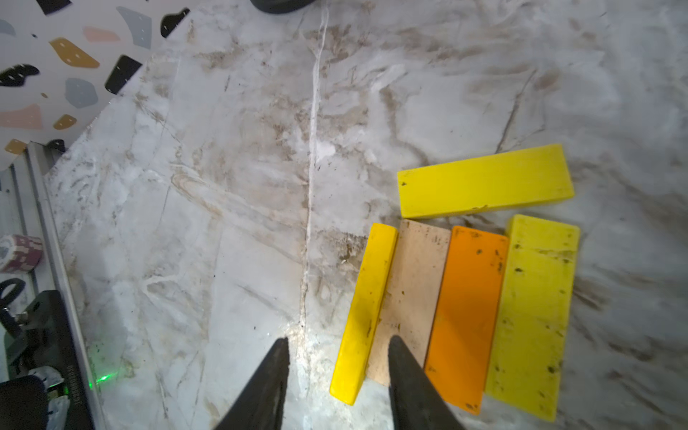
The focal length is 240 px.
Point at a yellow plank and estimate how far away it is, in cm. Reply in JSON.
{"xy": [361, 321], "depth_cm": 13.4}
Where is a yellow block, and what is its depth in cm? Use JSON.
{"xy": [524, 372], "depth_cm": 11.9}
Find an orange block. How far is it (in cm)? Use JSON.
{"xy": [457, 360], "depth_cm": 13.0}
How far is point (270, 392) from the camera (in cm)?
7.0
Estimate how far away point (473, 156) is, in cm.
16.0
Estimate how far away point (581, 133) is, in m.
0.145
